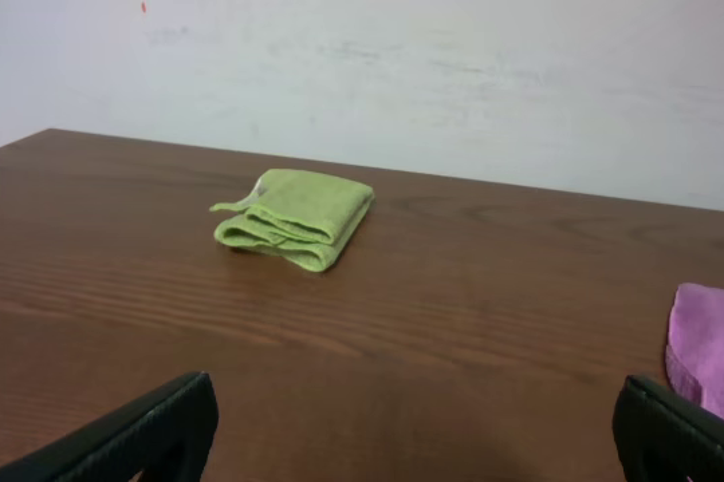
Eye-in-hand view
How big is the sideways gap from the hand to the lime-green cloth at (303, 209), and which way? Report lengths in m. -> Looks like 0.107 metres to the left.
How far in front of the end effector tip, along its axis, is the lime-green cloth? Report lengths in m. -> Roughly 0.324 metres ahead of the tips.
